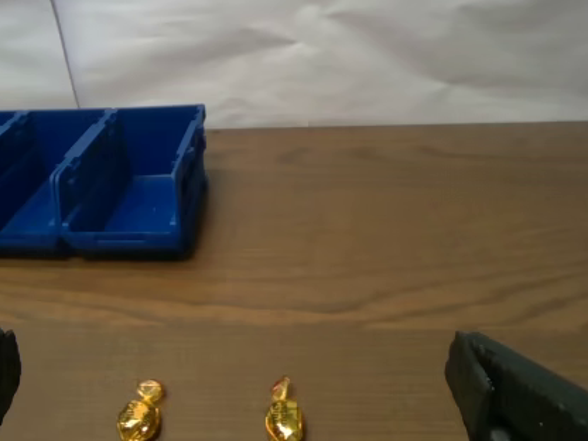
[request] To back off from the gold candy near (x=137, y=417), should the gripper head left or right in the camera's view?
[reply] right
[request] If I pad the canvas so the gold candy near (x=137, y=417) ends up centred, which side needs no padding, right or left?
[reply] right
